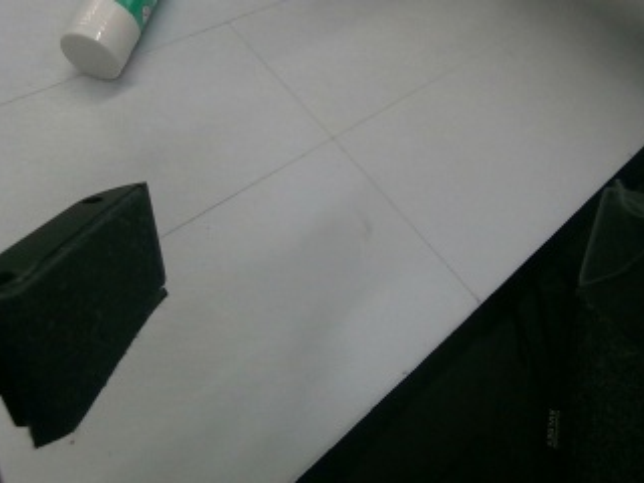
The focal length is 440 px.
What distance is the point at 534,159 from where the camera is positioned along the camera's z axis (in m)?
0.240

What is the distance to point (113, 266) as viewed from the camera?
77 millimetres

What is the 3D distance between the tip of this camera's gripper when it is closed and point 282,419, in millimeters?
93

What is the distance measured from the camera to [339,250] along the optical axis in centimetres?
19.6

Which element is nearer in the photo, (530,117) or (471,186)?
(471,186)

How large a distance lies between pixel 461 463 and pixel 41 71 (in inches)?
10.06

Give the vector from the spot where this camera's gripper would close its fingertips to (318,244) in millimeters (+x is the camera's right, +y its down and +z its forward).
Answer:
(-11, 6, 88)

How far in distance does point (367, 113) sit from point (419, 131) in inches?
1.17

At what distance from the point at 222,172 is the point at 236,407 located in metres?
0.102

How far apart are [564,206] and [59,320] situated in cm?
23.9

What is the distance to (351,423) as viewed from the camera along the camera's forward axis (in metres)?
0.167

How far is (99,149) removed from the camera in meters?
0.197

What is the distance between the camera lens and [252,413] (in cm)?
16.2

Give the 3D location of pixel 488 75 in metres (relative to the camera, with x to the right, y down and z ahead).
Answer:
(0.102, -0.102, 0.262)

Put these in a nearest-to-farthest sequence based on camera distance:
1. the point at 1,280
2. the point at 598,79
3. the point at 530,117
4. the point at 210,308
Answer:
the point at 1,280, the point at 210,308, the point at 530,117, the point at 598,79

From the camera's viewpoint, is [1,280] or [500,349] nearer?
[1,280]

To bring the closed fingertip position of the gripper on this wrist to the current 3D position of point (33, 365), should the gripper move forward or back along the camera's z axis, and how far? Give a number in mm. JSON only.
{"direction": "back", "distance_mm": 45}

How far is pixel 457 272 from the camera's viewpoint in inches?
7.94

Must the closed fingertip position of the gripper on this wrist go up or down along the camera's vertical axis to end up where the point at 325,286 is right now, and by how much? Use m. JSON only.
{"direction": "down", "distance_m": 0.024}

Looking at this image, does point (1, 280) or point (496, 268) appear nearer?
point (1, 280)

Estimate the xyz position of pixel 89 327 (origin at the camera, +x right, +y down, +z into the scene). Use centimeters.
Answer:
(-3.8, 1.4, 7.2)

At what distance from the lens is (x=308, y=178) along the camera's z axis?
20.9 centimetres

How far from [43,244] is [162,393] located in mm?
108

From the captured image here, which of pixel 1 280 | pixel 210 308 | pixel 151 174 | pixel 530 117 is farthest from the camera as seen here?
pixel 530 117

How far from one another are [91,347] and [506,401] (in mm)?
175

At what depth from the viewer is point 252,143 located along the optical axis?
0.212 metres

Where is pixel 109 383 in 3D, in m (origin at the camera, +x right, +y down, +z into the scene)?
(-0.076, 0.051, 0.159)
